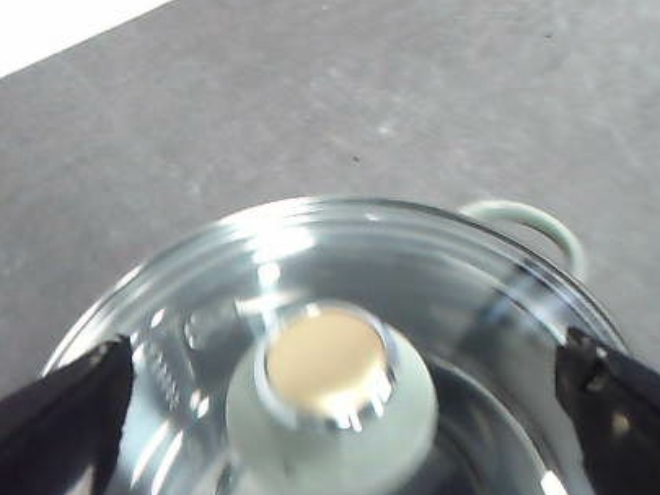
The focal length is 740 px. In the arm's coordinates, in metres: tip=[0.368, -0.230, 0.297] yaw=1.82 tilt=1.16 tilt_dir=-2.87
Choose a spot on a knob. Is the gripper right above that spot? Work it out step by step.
Knob: at (328, 385)
Going straight down, the gripper lands: below the picture
Gap right in the picture ≈ -0.011 m
Gap up in the picture ≈ 0.049 m
Picture right, in the arm's axes = (cos(yaw), sin(yaw)) = (cos(1.82), sin(1.82)) = (-0.247, 0.969)
Picture up, in the arm's axes = (-sin(yaw), cos(yaw)) = (-0.969, -0.247)
Move = gap right × picture right + gap up × picture up = -0.011 × (-0.247, 0.969) + 0.049 × (-0.969, -0.247) = (-0.045, -0.023) m
Goal = tip + move = (0.368, -0.230) + (-0.045, -0.023) = (0.323, -0.253) m
Distance to move = √((-0.045)² + (-0.023)²) = 0.051 m
Lined up (within 0.02 m)? 0.051 ≥ 0.02, so no
